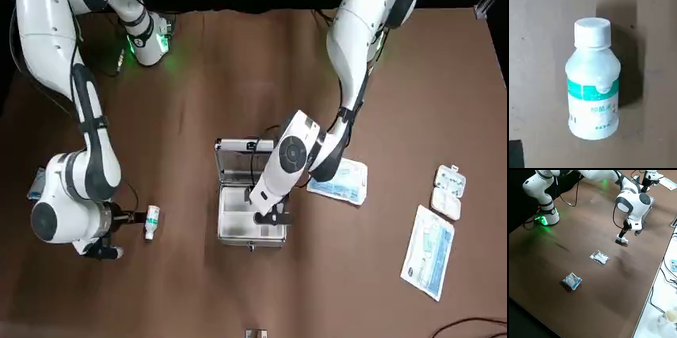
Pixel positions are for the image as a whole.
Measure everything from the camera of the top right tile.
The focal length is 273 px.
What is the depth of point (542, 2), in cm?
24.1
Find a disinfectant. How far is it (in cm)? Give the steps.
Position in the image: (592, 84)
Endpoints: (593, 17), (593, 139)
Size in pixels = 139 - 17 = 122 px
Real size: about 10.4 cm
Depth = focal length * real size / size in pixels = 273 * 10.4 / 122 = 23.3 cm
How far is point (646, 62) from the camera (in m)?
0.250
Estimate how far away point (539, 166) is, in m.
0.314
